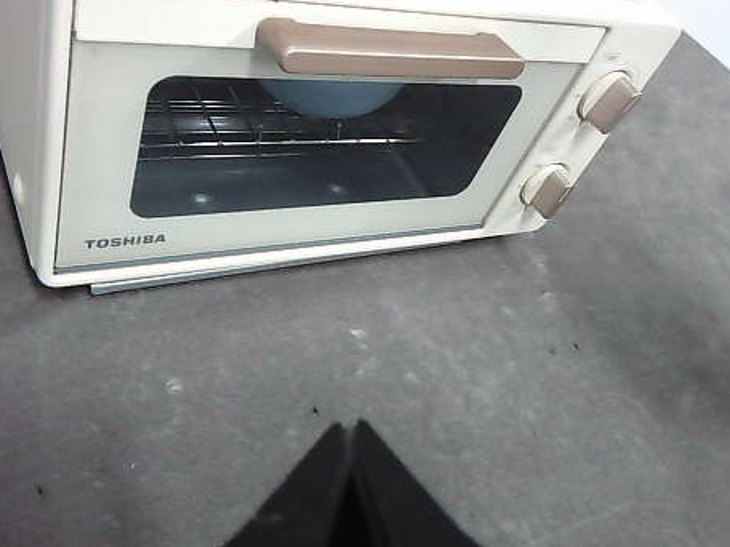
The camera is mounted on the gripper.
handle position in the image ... <388, 47>
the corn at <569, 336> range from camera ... not in view
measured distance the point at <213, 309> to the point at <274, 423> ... 3 inches
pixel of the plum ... no plum in this image
